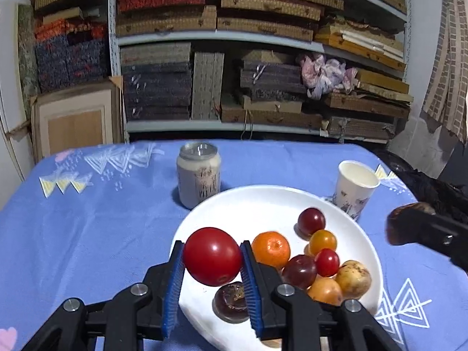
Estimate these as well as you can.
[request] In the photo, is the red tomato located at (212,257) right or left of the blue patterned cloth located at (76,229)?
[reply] right
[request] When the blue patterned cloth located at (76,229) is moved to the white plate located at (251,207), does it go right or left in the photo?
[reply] right
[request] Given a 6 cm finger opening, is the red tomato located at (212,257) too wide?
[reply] no
